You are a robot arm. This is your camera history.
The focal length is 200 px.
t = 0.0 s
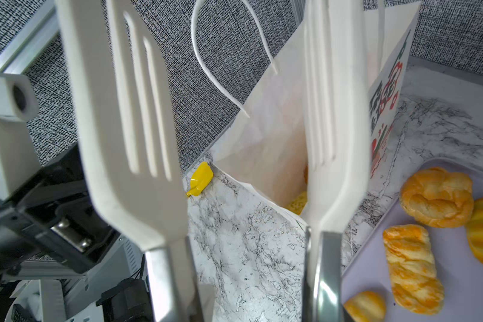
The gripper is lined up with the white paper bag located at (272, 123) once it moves 0.017 metres to the right and 0.030 metres up.
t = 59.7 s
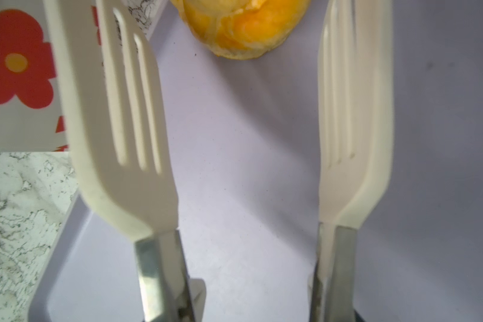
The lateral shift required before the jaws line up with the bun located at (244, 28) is 0.007 metres to the left.
